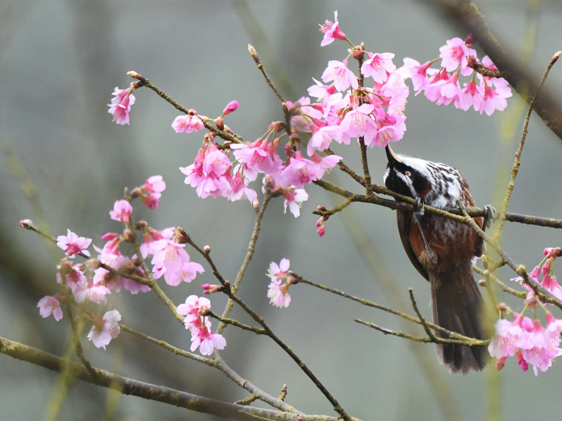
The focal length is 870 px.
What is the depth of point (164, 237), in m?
0.701
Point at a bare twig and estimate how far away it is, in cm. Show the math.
Location: (520, 149)
Opposite edges: (493, 239), (558, 51)
Size in the image = √((558 - 493)² + (239 - 51)²) = 199 px
Actual size ≈ 15.2 cm
Distance = focal length × actual size / size in the image = 870 × 15.2 / 199 = 66.5 cm
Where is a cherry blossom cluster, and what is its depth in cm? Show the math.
Location: (116, 260)
Opposite edges: (44, 317), (173, 227)
Size in the image = √((173 - 44)² + (317 - 227)²) = 157 px
Actual size ≈ 12.6 cm
Distance = focal length × actual size / size in the image = 870 × 12.6 / 157 = 69.8 cm
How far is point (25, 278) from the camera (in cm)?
53.1
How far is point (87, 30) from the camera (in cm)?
96.1
